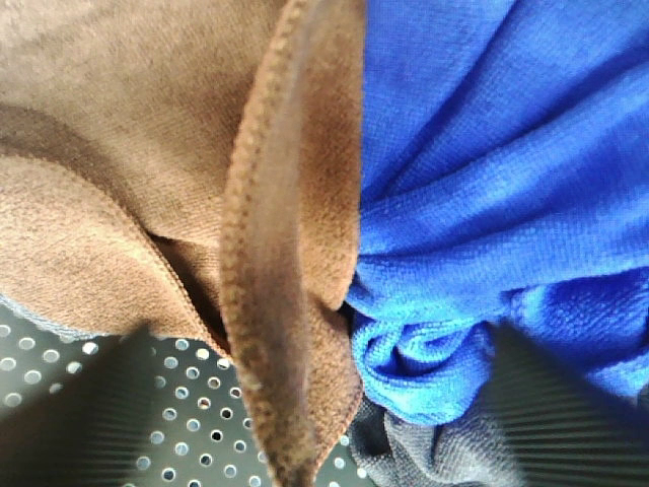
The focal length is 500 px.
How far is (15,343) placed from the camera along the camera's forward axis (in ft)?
0.65

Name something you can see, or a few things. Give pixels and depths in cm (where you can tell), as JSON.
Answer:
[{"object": "towel", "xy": [152, 152], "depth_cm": 14.2}, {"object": "blue cloth", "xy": [488, 152], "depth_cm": 12.0}, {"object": "dark grey cloth", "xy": [426, 457]}]

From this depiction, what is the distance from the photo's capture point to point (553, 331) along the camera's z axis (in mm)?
139

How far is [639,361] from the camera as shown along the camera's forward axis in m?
0.13

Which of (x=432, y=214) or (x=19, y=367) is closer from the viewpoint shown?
(x=432, y=214)

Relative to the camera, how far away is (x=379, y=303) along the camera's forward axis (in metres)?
0.15

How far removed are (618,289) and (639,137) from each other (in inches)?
1.76

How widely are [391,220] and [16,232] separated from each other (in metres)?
0.11

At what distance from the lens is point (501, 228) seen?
0.403 ft

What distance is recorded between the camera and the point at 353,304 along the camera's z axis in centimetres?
15.4

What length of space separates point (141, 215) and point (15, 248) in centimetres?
4.3

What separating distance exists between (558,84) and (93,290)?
0.15 meters

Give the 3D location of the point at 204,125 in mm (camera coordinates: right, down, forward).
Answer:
(-32, -26, 137)

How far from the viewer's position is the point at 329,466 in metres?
0.21

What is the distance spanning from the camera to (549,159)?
0.373ft

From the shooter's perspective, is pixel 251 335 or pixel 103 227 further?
pixel 103 227

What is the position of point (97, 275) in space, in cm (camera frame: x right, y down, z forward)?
(-7.3, 1.8, 16.4)
